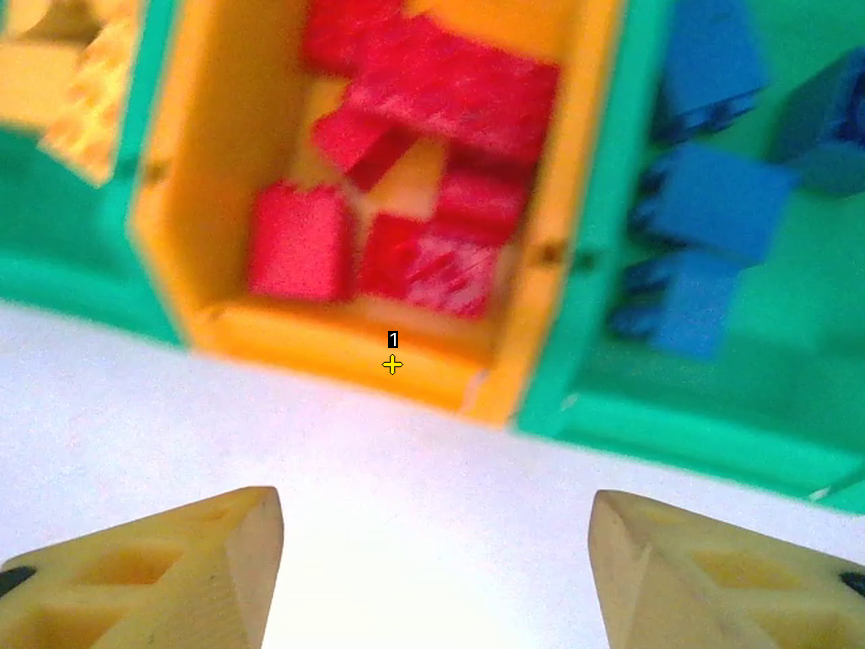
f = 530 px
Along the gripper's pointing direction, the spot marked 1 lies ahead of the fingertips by 85 mm.
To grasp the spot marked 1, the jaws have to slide left.
